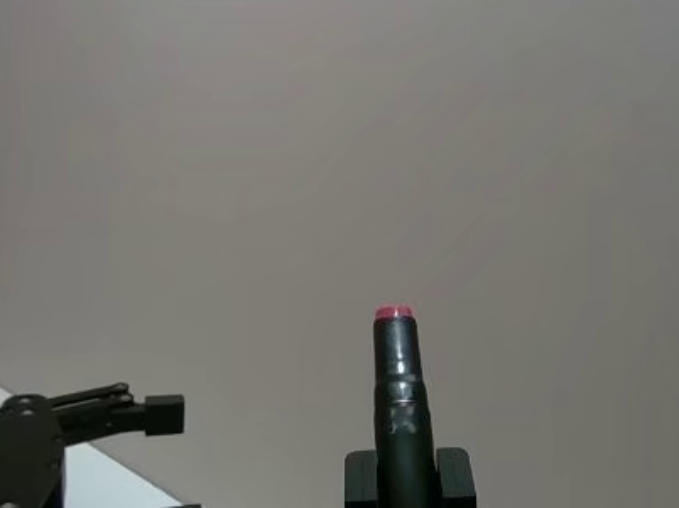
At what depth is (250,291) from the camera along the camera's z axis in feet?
1.82

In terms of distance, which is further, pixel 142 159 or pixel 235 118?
pixel 142 159

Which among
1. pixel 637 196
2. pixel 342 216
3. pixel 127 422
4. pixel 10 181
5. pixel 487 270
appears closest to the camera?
pixel 127 422

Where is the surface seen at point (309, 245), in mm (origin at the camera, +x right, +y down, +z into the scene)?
(-22, -6, 513)

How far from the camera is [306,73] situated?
1.655 feet

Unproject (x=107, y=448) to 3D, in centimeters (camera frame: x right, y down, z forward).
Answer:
(-22.9, 19.3, 67.0)

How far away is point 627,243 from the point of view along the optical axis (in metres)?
0.36

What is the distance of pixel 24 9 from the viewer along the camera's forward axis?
756mm

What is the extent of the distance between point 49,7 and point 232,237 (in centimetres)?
36.1

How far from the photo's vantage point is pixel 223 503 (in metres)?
0.58

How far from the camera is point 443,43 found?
431mm

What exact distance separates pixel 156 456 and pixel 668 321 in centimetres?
47.8

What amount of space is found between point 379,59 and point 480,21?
0.260 ft

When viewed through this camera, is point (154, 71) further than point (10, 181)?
No

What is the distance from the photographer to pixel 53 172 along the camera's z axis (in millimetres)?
735

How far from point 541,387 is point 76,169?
0.52 meters

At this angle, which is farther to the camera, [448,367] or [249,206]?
[249,206]

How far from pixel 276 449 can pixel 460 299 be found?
0.21 metres

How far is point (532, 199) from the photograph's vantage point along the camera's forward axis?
15.67 inches

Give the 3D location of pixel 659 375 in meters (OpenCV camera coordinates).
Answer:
(0.176, 0.067, 0.351)

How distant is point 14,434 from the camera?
280 millimetres

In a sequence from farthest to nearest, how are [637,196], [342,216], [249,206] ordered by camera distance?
1. [249,206]
2. [342,216]
3. [637,196]

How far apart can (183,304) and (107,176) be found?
16.2 centimetres
